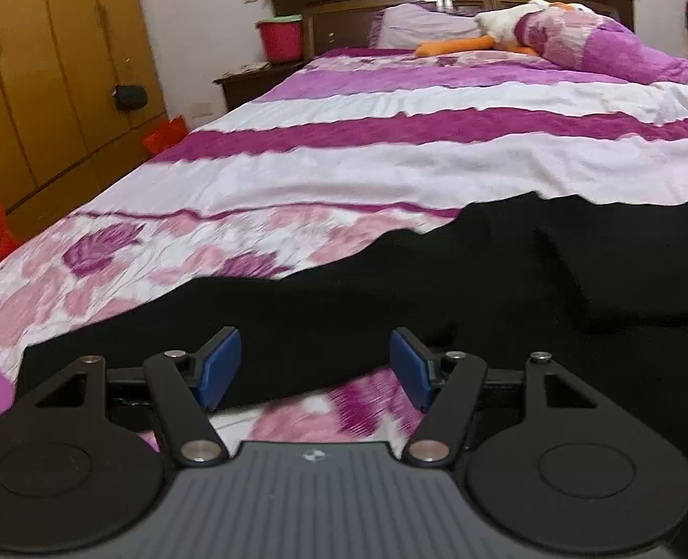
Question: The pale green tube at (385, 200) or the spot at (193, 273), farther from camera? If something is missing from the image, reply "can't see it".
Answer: can't see it

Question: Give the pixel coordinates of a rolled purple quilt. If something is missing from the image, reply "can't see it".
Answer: (596, 46)

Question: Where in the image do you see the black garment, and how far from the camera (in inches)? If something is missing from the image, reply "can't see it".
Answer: (369, 299), 9.5 in

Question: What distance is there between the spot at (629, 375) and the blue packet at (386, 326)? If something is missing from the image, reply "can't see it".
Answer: can't see it

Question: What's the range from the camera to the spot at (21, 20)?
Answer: 40.3 in

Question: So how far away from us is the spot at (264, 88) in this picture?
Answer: 69.2 in

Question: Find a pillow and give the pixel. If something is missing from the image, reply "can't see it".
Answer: (420, 25)

